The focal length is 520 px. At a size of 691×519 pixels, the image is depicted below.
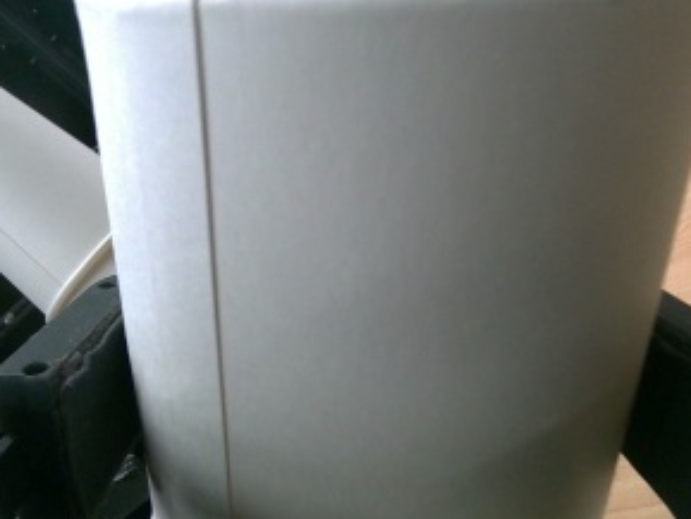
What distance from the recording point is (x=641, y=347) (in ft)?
0.22

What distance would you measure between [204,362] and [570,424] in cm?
4.4

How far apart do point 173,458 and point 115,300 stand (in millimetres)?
27

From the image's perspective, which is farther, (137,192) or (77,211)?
(77,211)

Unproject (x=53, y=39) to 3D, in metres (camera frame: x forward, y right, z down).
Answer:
(1.563, -0.906, -0.683)

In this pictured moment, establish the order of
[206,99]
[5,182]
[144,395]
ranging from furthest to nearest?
[5,182], [144,395], [206,99]

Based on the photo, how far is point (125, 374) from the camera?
0.08 meters

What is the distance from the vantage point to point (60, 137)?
25.0cm

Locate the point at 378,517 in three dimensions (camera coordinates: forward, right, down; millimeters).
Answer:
(63, 4, 31)

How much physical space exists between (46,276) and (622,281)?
0.24 metres

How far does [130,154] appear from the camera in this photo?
5.4 centimetres

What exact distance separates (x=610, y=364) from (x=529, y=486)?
0.058 ft

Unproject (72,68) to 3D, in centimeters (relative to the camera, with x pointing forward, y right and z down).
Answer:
(158.1, -85.4, -59.9)

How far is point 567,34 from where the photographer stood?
0.04m

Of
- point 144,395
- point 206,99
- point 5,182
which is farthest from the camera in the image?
point 5,182

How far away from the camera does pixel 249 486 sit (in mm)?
64

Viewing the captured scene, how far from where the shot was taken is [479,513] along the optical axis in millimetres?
64

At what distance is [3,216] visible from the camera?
22.9 cm

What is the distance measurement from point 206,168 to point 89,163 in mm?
233

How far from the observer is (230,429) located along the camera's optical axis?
6.1 centimetres

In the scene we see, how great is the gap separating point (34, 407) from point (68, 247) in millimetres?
191

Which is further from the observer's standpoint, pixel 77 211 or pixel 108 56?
pixel 77 211

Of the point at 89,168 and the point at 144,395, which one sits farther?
the point at 89,168
